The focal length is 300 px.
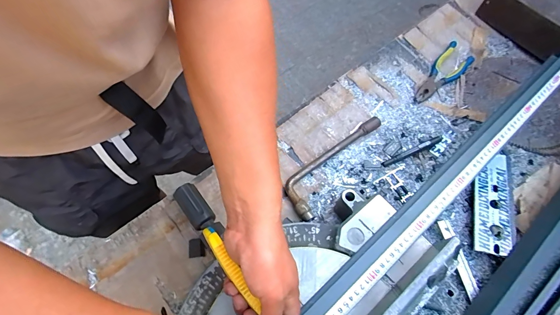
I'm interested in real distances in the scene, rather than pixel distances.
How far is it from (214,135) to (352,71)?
0.451m

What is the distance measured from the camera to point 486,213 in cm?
52.3

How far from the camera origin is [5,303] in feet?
0.646

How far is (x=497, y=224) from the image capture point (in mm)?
510

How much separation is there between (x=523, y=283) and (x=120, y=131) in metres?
0.668

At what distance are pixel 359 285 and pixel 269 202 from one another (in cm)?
17.9

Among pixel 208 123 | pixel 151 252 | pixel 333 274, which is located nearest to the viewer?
pixel 208 123

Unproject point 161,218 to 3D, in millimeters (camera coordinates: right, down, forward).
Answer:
(-208, 107, 527)

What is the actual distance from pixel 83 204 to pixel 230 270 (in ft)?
1.185

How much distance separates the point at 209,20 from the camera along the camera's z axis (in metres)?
0.278

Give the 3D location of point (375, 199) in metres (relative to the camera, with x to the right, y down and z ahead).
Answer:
(0.151, 0.066, 0.470)

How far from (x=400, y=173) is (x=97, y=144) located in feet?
1.736

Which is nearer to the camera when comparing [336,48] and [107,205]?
[107,205]

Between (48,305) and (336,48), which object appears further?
(336,48)

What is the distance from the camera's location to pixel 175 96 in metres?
0.529

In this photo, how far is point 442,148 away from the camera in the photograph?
1.950 ft

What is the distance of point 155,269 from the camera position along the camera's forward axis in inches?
19.25

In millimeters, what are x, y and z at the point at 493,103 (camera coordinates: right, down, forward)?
(468, -119, 656)

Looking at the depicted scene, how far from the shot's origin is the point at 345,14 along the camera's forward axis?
1.721 meters

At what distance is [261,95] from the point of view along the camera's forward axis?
0.304 metres

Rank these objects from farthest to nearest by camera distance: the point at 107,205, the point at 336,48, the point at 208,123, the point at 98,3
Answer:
1. the point at 336,48
2. the point at 107,205
3. the point at 208,123
4. the point at 98,3

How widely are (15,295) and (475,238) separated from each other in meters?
0.591

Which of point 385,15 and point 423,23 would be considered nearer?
point 423,23
